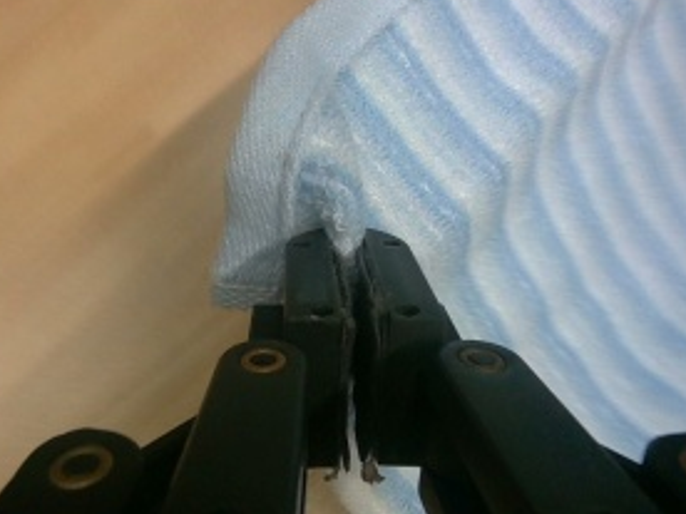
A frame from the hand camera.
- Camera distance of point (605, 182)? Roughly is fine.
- 24 centimetres or so.
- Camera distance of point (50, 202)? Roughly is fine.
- 20 centimetres or so.
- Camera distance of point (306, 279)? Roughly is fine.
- 9 centimetres or so.
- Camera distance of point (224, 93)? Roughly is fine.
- 23 centimetres or so.
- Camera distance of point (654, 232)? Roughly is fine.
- 24 centimetres or so.
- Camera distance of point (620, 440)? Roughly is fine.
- 22 centimetres or so.
